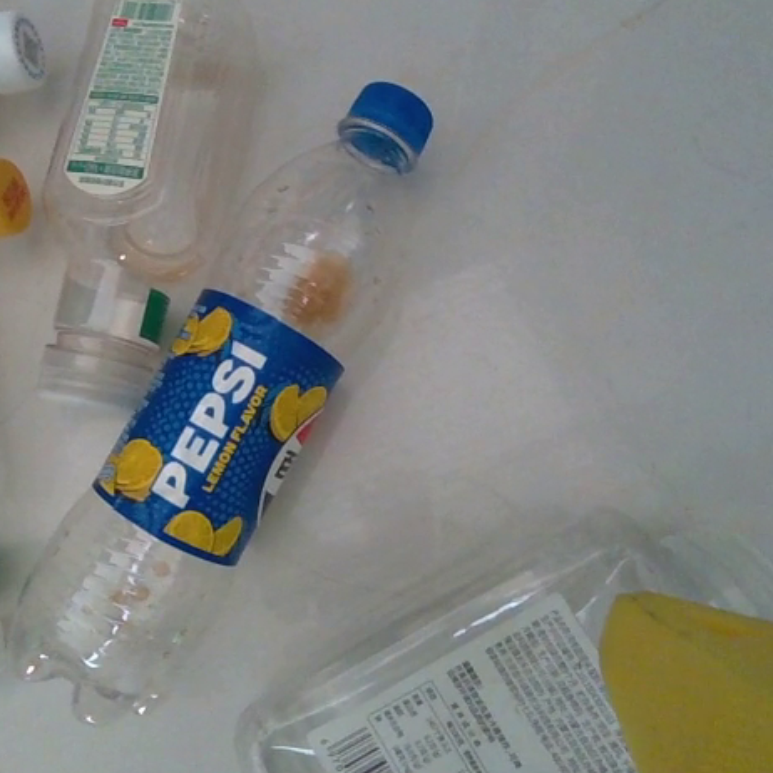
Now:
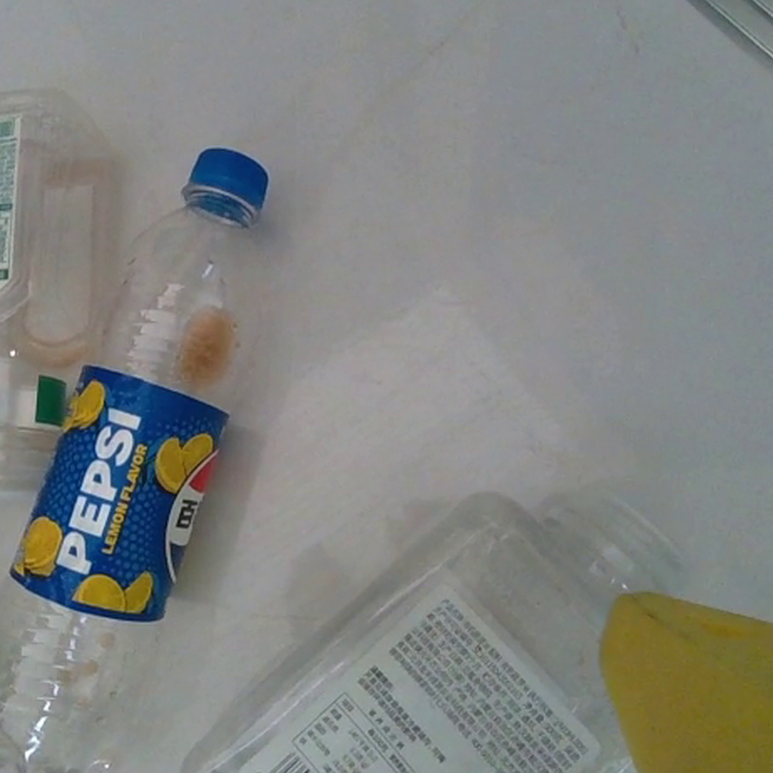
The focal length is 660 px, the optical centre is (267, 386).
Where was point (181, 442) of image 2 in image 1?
[300, 391]
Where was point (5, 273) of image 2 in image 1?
[140, 172]
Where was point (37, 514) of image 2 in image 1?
[135, 435]
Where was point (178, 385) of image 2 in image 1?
[306, 330]
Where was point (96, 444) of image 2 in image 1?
[214, 375]
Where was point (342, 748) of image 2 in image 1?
[416, 734]
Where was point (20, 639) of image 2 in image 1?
[97, 558]
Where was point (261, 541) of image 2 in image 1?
[342, 503]
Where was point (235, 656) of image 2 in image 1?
[293, 612]
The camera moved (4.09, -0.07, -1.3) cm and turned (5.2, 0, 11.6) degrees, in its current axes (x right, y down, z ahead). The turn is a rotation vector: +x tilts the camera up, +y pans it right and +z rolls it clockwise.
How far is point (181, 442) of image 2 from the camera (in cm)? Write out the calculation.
Match in image 1: (300, 391)
Lens distortion: small
Without the rotation = (300, 391) rotated by (-5.2, 0, -11.6) degrees = (307, 444)
Shift in x = 307 − 181 = 126 px
Pixels from centre = 307 − 267 = 40 px
Depth = (focal length × move right − pixels from centre × move ahead) / shift = (660 × 4.09 − 40 × (-1.3)) / 126 = (2699.4 − (-52)) / 126 = 2751.4 / 126 = 21.8 cm
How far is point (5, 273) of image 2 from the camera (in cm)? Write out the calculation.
Match in image 1: (140, 172)
Lens distortion: small
Without the rotation = (140, 172) rotated by (-5.2, 0, -11.6) degrees = (109, 265)
Shift in x = 109 − 5 = 104 px
Pixels from centre = 109 − 267 = -158 px
Depth = (focal length × move right − pixels from centre × move ahead) / shift = (660 × 4.09 − (-158) × (-1.3)) / 104 = (2699.4 − 205.4) / 104 = 2494 / 104 = 24.0 cm
